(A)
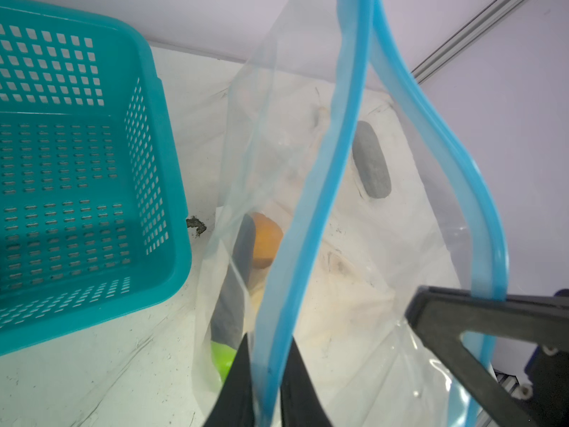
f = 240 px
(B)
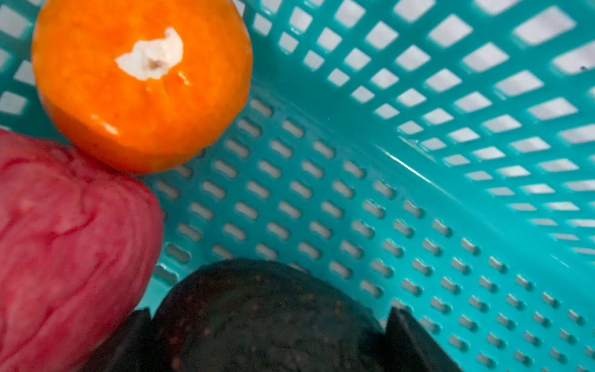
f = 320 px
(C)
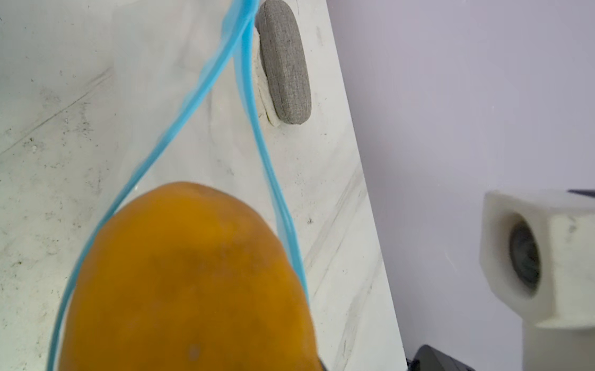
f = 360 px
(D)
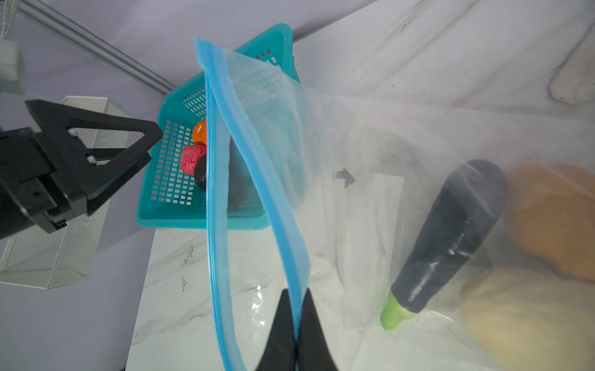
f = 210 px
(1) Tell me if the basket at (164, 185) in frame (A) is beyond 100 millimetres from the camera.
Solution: yes
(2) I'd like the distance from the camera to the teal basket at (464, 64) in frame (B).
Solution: 83 millimetres
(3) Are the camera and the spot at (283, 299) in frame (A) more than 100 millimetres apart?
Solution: no
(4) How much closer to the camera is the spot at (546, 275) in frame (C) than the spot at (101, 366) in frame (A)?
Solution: 123 millimetres
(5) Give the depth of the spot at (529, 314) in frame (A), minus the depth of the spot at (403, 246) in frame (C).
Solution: -648 millimetres
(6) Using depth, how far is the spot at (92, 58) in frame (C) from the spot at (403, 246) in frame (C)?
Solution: 618 millimetres
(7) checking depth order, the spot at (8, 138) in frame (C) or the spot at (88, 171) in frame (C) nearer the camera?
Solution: the spot at (8, 138) in frame (C)
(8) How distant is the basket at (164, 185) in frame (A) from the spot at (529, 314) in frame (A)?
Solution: 236 millimetres
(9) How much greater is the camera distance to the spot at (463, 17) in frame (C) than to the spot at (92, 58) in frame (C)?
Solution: 353 millimetres
